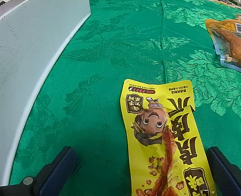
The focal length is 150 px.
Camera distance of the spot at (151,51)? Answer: Around 18.8 cm.
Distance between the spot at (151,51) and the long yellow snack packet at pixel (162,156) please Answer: Around 13.6 cm.
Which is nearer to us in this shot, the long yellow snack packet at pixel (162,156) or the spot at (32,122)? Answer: The long yellow snack packet at pixel (162,156).
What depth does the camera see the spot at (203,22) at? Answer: Around 24.5 cm.
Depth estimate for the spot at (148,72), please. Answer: Around 16.3 cm.
